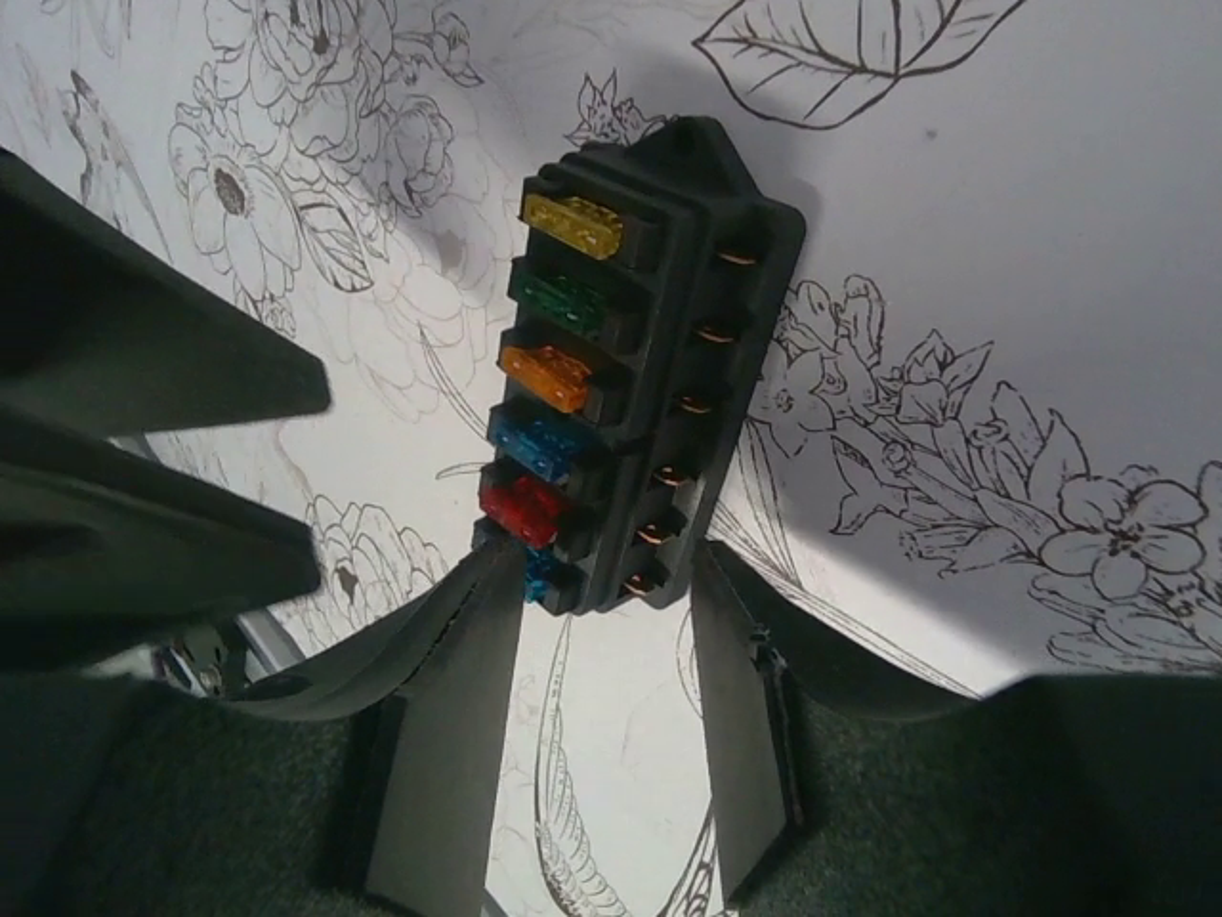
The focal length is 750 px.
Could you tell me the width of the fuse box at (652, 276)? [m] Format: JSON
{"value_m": 0.051}

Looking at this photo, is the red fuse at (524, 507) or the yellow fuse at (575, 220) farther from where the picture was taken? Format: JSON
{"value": "red fuse"}

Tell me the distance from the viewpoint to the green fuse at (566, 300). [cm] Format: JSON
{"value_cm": 13.7}

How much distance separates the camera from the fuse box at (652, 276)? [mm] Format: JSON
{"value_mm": 131}

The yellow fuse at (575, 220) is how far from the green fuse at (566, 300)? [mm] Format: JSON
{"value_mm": 15}

